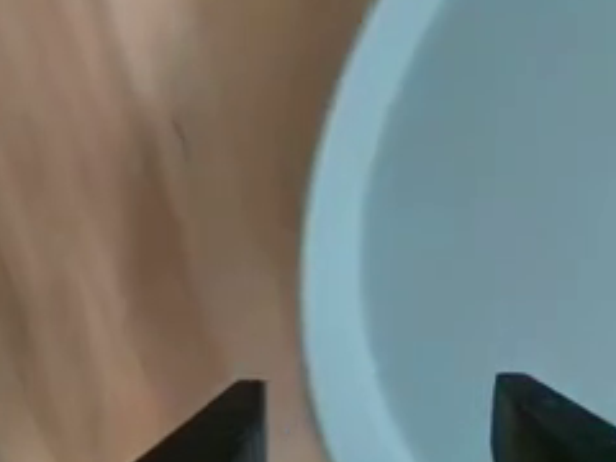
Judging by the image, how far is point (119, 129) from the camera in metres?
0.146

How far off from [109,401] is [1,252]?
3.4 cm

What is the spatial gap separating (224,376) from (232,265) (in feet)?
0.072

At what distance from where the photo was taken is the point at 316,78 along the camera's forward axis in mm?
146

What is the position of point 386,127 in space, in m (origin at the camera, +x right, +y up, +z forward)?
(0.014, 0.018, 0.148)

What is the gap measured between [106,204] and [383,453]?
0.070 m

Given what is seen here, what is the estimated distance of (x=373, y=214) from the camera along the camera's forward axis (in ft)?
0.497

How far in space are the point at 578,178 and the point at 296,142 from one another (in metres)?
0.052

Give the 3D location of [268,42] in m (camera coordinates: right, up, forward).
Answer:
(-0.007, 0.032, 0.144)

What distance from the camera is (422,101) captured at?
0.485 feet

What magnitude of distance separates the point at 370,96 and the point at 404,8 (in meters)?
0.015

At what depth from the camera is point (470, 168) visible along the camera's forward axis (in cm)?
15.1

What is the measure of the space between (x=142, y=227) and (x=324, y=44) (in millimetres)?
46

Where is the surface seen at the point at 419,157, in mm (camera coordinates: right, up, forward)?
(20, 13, 150)

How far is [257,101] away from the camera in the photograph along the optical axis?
0.479 ft

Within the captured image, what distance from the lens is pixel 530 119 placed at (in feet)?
0.491

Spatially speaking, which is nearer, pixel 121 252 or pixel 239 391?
pixel 239 391

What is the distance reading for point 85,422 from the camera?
0.520 feet

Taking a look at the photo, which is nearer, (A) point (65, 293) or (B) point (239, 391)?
(B) point (239, 391)

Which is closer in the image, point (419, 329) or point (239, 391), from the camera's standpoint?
point (239, 391)

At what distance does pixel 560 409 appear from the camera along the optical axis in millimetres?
93
